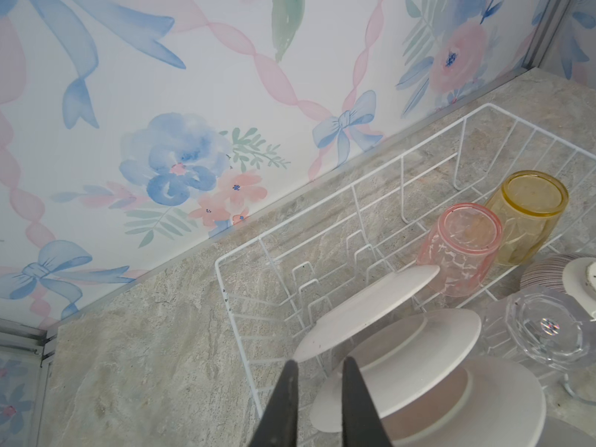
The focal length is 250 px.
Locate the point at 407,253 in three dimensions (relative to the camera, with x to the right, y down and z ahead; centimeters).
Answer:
(17.3, 4.5, 38.2)

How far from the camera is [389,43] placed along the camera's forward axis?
424 millimetres

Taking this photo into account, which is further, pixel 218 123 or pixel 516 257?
pixel 218 123

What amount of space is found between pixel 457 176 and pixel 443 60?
0.230 meters

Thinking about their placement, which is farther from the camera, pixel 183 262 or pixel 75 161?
pixel 183 262

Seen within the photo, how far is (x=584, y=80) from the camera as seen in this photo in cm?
51.5

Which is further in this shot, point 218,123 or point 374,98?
point 374,98

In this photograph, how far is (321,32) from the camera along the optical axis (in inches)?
14.66

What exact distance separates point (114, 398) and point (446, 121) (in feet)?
2.438

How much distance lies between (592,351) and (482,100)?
513 mm

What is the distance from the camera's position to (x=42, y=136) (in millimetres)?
324

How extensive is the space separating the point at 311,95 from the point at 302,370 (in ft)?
1.302

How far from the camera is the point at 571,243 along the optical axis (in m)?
0.327

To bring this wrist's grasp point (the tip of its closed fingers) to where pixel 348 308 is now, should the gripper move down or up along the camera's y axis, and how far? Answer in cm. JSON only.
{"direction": "down", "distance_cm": 2.1}

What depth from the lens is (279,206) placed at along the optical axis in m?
0.501

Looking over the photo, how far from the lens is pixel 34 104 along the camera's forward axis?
0.999 feet

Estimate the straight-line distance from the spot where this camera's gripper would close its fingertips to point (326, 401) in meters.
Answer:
0.142

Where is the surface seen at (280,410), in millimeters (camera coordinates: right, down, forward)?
(-5, 49, 69)

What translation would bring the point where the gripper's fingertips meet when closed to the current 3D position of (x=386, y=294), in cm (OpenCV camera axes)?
(7.0, 0.4, 11.5)

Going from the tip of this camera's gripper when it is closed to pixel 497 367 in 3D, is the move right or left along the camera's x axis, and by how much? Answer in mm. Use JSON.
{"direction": "right", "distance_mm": 160}

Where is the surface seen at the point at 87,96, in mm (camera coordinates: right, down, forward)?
(-247, -140, 318)

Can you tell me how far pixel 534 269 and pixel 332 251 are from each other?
26.7 centimetres

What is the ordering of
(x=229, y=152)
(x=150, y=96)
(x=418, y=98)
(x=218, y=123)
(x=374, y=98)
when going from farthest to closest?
(x=418, y=98)
(x=374, y=98)
(x=229, y=152)
(x=218, y=123)
(x=150, y=96)

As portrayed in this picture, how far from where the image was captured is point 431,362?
16.8 cm

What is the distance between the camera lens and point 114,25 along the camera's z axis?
0.290 metres

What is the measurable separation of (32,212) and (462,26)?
2.478 feet

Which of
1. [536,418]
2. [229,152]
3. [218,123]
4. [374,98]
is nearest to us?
[536,418]
